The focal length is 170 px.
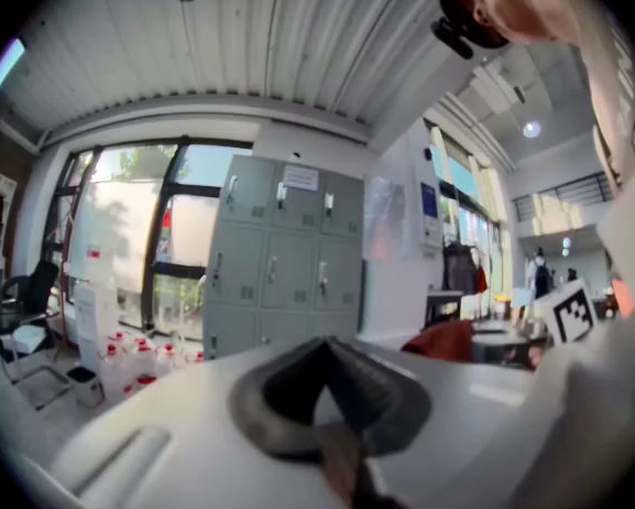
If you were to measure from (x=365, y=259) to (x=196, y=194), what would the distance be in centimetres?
180.5

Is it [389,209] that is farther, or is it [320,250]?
[389,209]

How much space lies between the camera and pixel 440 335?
0.496ft

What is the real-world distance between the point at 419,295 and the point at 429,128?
4.19m

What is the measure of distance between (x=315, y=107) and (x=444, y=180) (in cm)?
263.0

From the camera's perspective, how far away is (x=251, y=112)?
4.448 feet

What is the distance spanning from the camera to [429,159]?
205.5cm

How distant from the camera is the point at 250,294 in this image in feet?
2.80

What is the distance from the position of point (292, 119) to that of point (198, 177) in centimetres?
120.8

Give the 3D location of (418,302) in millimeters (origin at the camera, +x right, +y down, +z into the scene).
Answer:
(743, 355, 1079)

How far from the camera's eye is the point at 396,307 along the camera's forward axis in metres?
1.02

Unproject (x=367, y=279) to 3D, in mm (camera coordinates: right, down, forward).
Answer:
(318, 160, 1032)

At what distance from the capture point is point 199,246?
151.6 centimetres

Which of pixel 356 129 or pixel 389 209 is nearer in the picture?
pixel 389 209

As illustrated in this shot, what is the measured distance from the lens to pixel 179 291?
1.35 metres

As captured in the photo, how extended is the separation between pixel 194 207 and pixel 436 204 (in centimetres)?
304.4

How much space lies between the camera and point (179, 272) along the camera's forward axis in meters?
1.37

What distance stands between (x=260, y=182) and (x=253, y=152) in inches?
28.68

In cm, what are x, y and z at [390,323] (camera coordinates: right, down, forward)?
(48.1, 46.0, 100.0)

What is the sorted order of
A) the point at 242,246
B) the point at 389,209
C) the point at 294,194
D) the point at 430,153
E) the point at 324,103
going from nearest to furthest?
the point at 242,246 → the point at 294,194 → the point at 389,209 → the point at 324,103 → the point at 430,153

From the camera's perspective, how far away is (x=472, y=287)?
1663mm

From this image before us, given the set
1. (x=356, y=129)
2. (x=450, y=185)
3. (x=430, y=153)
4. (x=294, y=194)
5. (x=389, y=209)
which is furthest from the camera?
(x=450, y=185)

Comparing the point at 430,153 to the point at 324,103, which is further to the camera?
the point at 430,153
